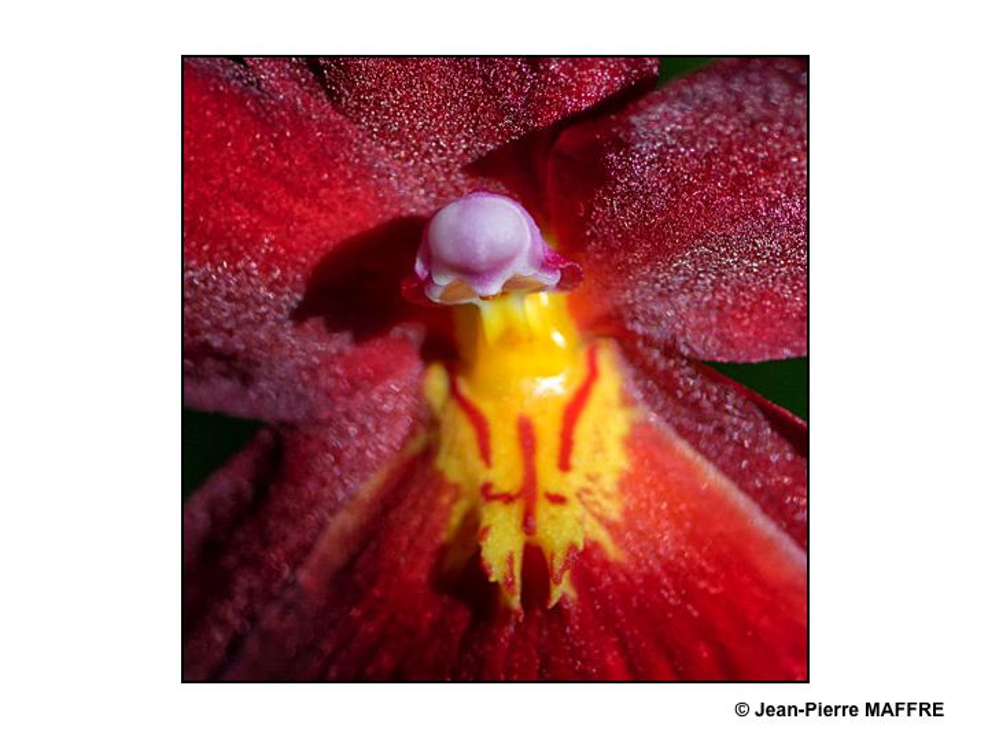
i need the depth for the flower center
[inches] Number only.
3.3
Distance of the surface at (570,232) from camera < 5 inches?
yes
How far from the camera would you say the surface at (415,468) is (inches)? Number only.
3.3
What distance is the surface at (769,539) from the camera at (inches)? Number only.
3.3
